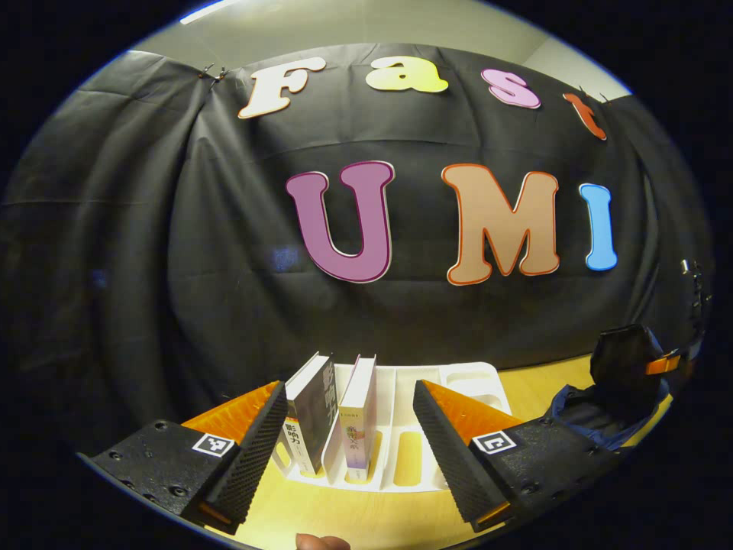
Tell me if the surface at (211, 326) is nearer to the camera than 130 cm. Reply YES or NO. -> YES
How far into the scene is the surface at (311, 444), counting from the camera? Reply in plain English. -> The camera is 28.4 cm from the surface at (311, 444).
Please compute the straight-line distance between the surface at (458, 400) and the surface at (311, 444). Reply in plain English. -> ~31.0 cm
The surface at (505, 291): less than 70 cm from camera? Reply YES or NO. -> YES
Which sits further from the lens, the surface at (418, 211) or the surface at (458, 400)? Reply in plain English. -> That's the surface at (418, 211).
